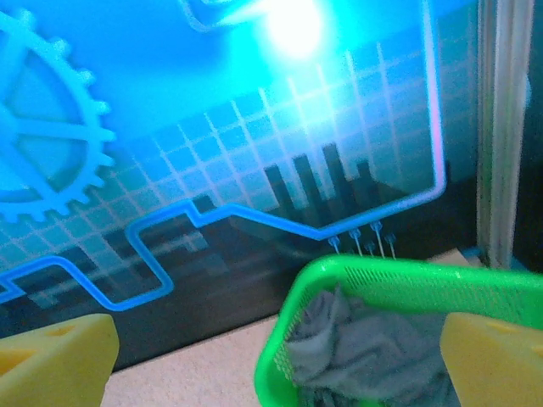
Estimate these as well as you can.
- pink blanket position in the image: No pink blanket in this image.
- can see the cloth: Yes.
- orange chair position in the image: Not in the image.
